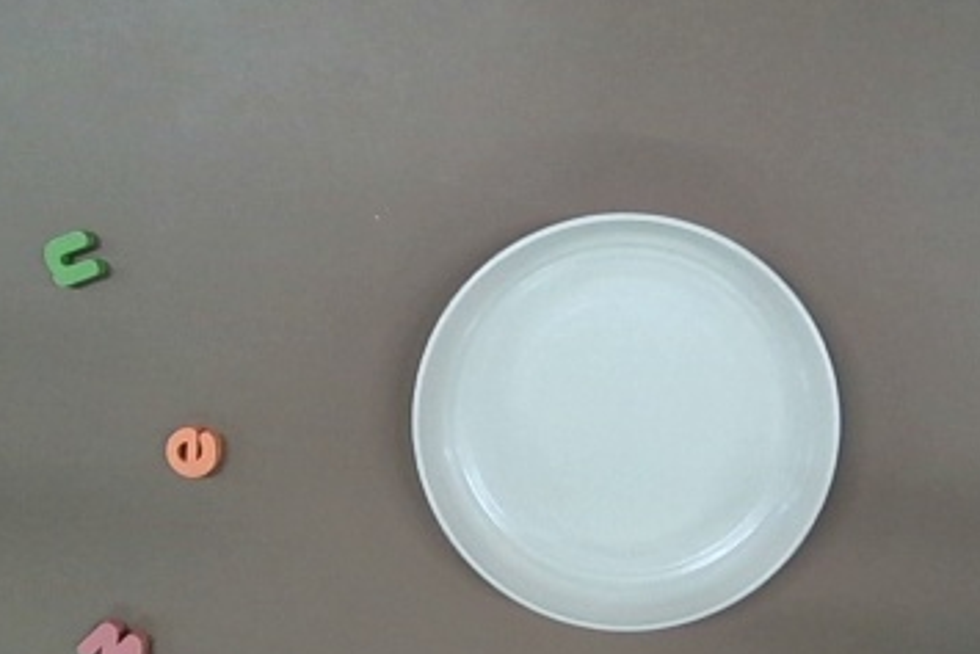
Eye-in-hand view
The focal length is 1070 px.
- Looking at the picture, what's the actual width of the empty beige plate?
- 7.8 inches
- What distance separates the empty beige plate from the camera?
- 20.3 inches
